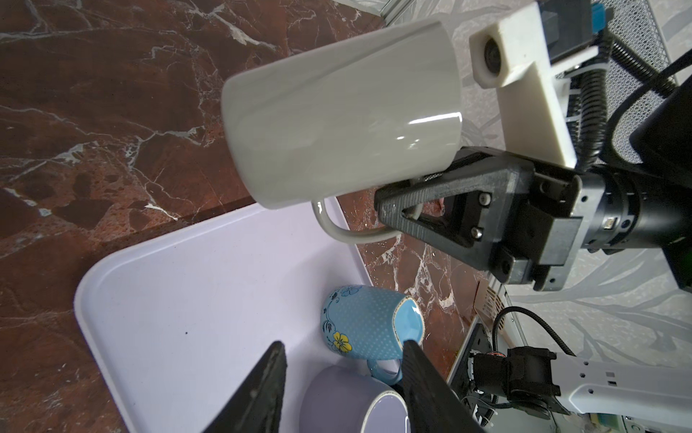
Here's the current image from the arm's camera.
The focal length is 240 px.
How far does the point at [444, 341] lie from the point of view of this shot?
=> 466 millimetres
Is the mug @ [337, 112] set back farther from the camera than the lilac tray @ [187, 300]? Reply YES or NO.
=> NO
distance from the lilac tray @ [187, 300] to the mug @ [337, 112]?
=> 213 millimetres
